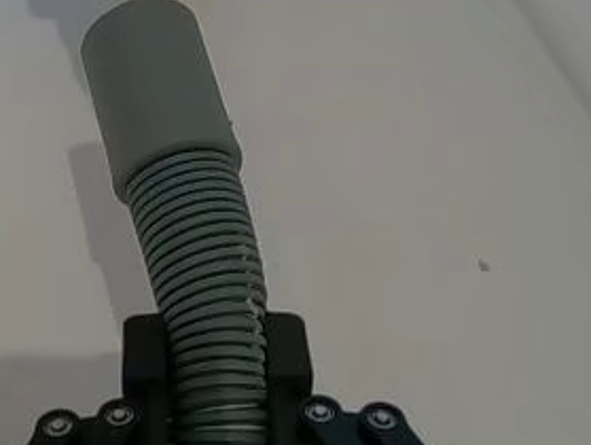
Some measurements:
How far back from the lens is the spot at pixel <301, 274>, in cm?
Close to 30.3 cm.

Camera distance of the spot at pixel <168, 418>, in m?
That's 0.151 m.

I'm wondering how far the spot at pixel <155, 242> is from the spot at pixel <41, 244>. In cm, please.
roughly 10.1 cm

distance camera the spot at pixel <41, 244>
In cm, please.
Around 25.3 cm.

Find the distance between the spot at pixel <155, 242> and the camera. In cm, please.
16.6 cm from the camera.

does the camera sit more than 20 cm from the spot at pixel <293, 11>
Yes

